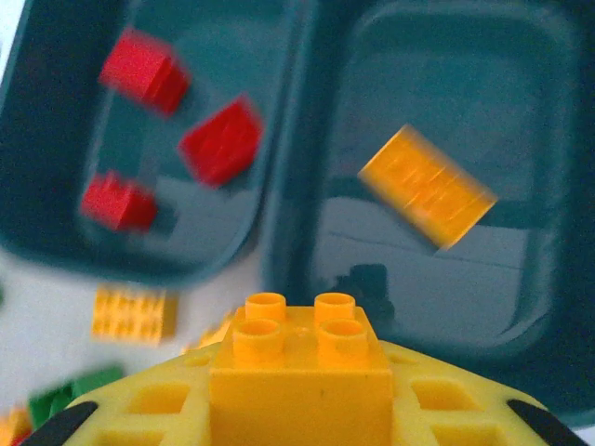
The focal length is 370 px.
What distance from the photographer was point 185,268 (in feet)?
0.750

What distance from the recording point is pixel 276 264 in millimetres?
172

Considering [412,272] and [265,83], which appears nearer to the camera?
[412,272]

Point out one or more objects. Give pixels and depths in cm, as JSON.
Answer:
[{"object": "yellow-orange lego", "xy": [299, 358], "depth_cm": 6.8}]

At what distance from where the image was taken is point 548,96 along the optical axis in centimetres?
21.6

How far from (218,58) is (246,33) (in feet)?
0.085

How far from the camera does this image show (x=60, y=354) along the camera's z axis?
0.813ft

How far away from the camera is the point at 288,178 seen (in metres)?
0.176

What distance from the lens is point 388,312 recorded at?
0.214 m

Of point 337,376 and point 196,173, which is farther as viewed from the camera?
point 196,173

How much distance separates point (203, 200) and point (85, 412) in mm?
190

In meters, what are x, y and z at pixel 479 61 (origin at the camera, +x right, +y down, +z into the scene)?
(0.116, -0.102, 0.226)

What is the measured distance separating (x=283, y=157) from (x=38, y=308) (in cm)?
21.6

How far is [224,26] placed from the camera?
26.2 centimetres

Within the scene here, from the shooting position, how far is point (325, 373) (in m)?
0.063

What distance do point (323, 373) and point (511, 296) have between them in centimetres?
18.5

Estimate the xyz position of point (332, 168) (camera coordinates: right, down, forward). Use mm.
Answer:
(25, -35, 233)

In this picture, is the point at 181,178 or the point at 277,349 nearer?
the point at 277,349
